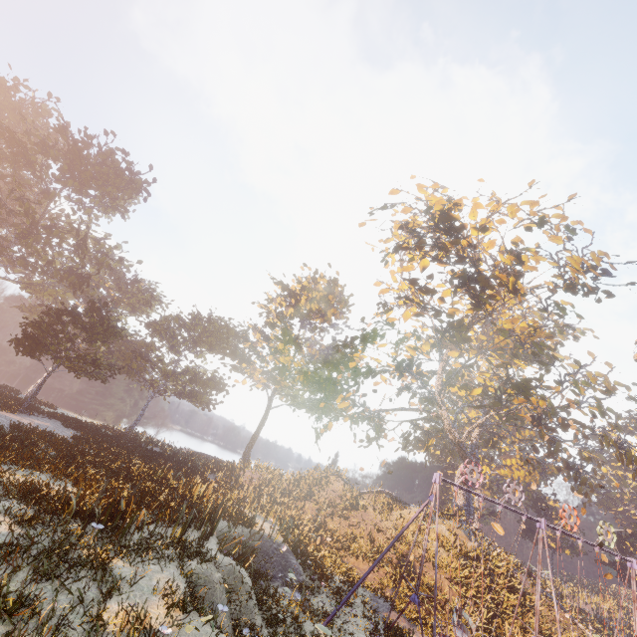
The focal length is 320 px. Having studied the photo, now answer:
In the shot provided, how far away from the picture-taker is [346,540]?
22.4m

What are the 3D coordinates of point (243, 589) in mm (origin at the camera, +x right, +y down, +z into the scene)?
(-2265, 8176, 9602)

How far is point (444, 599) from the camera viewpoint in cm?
1797

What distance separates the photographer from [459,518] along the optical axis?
29.2 meters

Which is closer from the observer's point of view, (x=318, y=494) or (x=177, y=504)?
(x=177, y=504)

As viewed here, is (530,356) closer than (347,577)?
No

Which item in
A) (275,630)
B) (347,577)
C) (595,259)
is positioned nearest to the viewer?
(275,630)

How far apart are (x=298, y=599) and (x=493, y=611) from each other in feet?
46.9

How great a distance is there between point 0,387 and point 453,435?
4129 centimetres

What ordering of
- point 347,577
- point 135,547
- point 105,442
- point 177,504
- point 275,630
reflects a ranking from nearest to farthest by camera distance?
point 135,547, point 275,630, point 177,504, point 347,577, point 105,442

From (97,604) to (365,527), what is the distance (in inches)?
876

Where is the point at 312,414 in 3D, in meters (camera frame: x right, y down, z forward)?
(-1.06, 15.73, 52.16)

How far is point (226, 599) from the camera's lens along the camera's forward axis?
8703 millimetres

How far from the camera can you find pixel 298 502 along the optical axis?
24.7m

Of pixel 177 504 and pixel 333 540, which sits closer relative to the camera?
pixel 177 504

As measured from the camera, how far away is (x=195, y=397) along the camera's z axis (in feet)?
135

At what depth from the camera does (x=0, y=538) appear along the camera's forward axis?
6.52 m

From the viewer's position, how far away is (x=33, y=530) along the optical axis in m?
7.32

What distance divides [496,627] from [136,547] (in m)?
19.6

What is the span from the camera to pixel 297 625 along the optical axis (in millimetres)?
10070

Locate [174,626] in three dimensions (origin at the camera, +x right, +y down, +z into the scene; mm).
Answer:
(-2706, 5796, 5992)

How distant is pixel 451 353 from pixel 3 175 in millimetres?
47356

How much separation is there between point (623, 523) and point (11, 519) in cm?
10029
